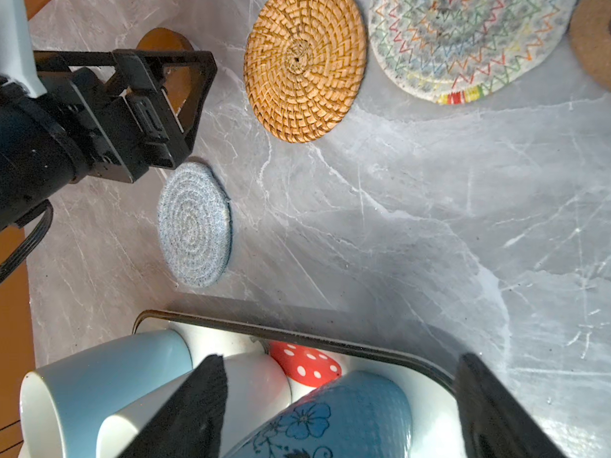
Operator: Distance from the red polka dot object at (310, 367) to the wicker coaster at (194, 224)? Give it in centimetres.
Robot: About 16.2 cm
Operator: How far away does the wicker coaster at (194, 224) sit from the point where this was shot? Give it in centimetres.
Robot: About 31.0 cm
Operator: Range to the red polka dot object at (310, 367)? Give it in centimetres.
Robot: About 24.2 cm
